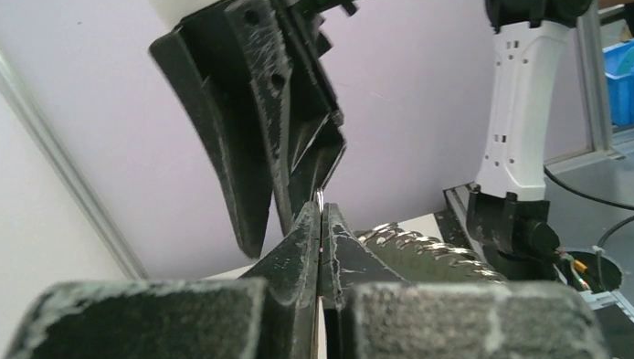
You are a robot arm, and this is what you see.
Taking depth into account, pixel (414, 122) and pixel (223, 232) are 18.8 in apart.
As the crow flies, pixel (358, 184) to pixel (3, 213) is 25.5 in.
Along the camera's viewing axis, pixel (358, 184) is 32.2 in out.
